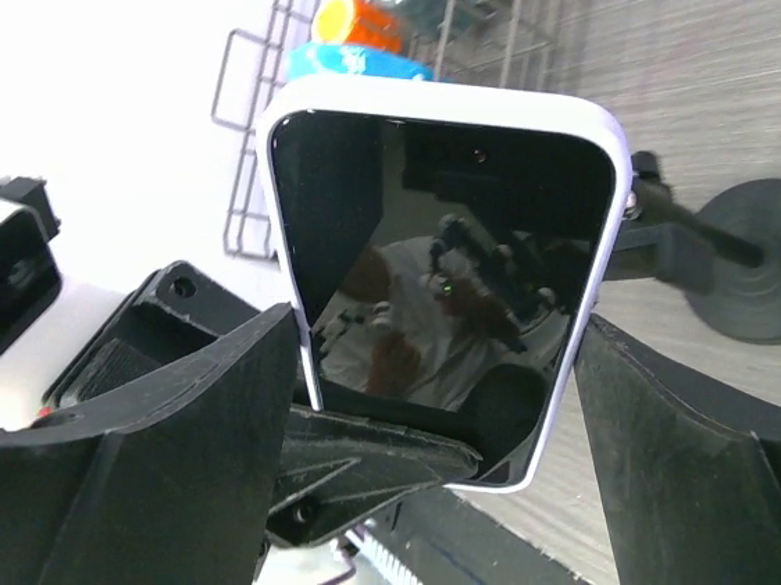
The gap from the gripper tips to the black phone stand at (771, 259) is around 29.5 cm.
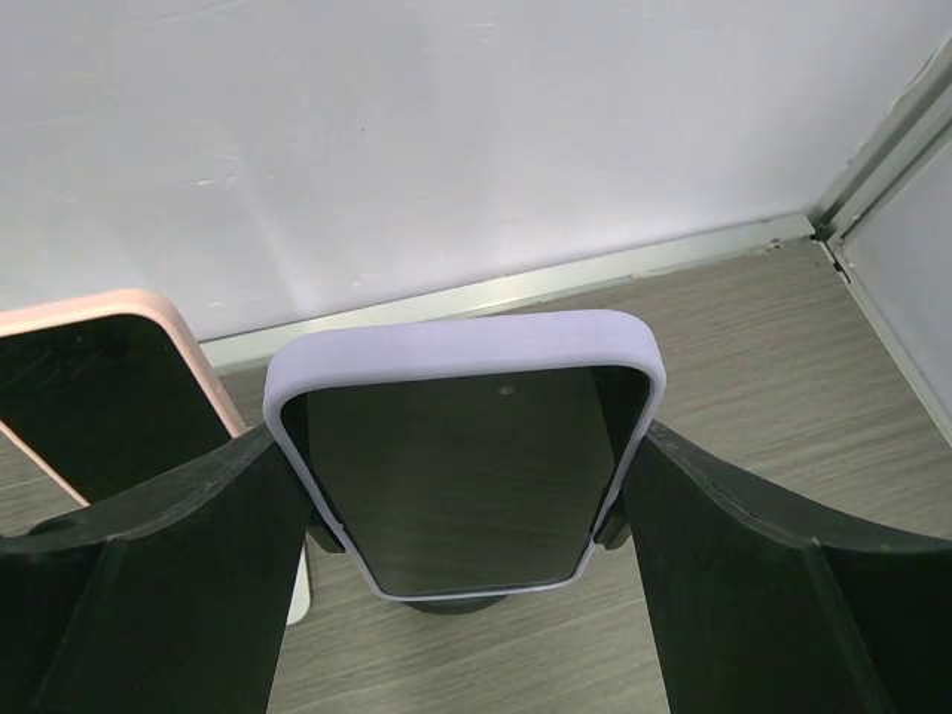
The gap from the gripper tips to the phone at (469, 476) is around 2.1 cm.
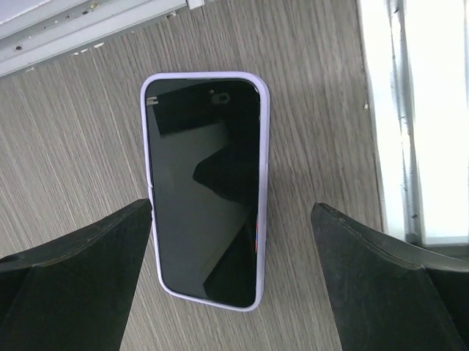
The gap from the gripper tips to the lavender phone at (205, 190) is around 3.4 cm.
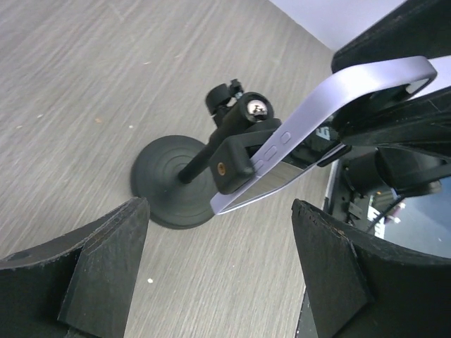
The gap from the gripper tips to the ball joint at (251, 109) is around 6.5 cm.
